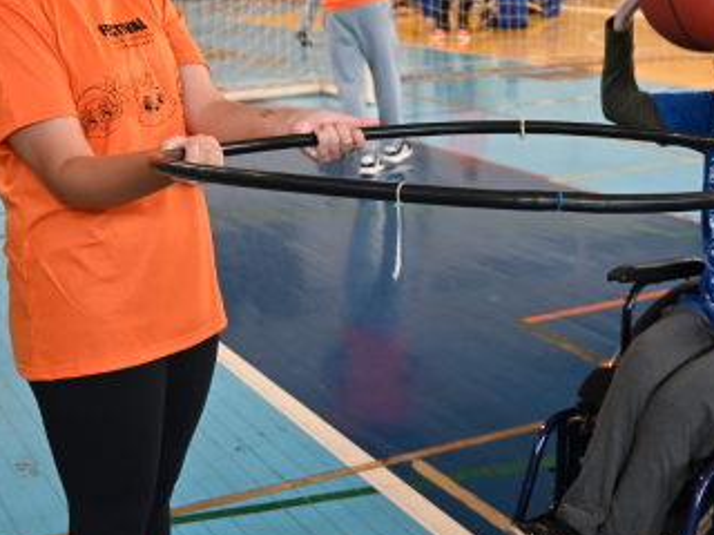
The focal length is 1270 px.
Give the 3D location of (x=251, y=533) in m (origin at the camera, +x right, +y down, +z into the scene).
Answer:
(-0.24, 0.64, 3.15)

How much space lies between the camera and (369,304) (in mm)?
4855

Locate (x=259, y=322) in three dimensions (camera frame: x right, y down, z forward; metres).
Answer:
(-0.34, 0.20, 4.75)

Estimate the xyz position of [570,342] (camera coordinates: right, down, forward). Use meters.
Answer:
(0.73, 0.26, 4.31)

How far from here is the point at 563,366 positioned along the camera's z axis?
4089mm

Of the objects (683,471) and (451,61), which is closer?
(683,471)

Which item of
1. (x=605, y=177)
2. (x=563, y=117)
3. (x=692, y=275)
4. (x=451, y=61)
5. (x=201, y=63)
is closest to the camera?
(x=201, y=63)

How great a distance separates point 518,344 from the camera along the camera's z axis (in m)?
4.32

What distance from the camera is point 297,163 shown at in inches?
277

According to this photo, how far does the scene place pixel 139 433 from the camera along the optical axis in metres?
2.03

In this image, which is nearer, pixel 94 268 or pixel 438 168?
pixel 94 268

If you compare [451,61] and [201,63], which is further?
[451,61]

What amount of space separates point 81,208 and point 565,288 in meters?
3.26

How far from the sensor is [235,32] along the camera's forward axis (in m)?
15.3

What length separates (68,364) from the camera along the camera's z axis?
6.39 ft

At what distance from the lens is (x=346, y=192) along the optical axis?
1784mm

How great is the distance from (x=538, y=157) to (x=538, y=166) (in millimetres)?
297

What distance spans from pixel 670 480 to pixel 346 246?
3649 mm

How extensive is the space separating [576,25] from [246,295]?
10767 millimetres

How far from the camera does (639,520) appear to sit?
2.19 meters

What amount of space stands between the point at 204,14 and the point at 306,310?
13573 mm

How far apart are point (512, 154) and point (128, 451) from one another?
19.1ft

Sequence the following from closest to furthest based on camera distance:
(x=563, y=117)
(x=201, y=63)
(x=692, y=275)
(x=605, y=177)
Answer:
1. (x=201, y=63)
2. (x=692, y=275)
3. (x=605, y=177)
4. (x=563, y=117)
